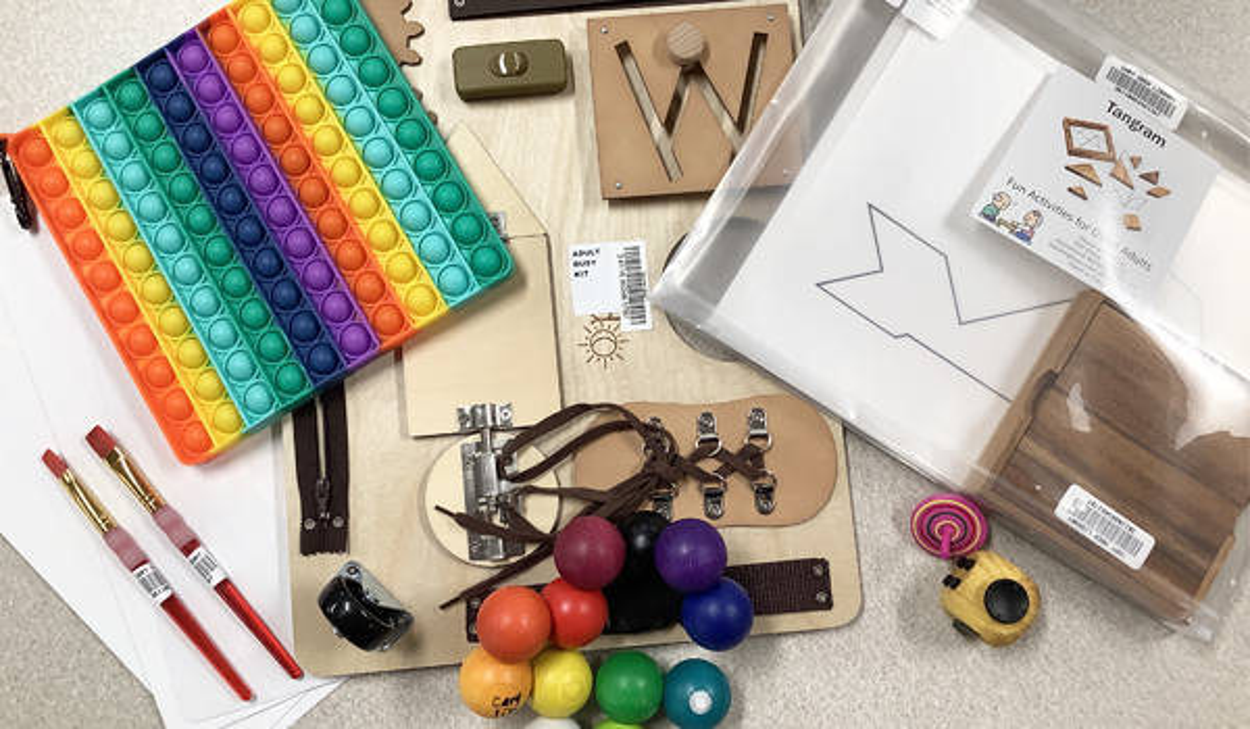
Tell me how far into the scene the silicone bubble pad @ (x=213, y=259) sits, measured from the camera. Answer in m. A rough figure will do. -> Approximately 0.65m.
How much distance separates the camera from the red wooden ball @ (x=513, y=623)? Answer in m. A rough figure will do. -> Approximately 0.59m.
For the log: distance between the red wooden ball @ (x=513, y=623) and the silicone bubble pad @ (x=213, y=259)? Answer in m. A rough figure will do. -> Approximately 0.24m.
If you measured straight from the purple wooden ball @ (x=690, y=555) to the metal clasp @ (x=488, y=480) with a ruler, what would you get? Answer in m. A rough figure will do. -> Approximately 0.12m.
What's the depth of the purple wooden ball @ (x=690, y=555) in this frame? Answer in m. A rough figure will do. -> Approximately 0.59m.
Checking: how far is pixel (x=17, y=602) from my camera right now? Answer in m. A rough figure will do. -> Approximately 0.66m.
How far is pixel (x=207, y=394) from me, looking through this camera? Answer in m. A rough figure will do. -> Approximately 0.65m.
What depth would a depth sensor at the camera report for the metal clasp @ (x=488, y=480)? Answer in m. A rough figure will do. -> Approximately 0.65m.
